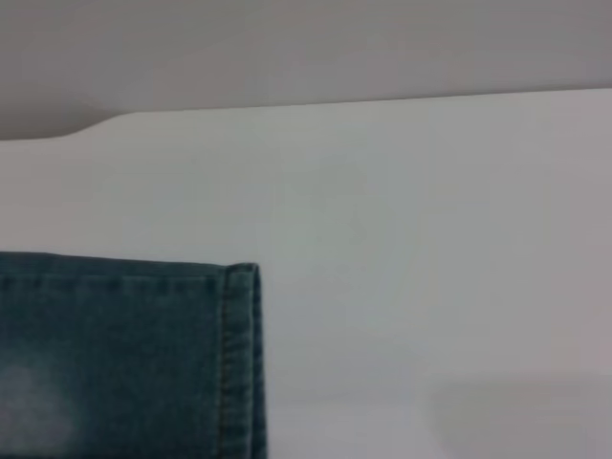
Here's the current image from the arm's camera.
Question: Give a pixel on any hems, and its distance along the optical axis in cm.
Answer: (240, 355), 30.7 cm

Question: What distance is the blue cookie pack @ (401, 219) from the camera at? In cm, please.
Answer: I can't find the blue cookie pack in this picture.

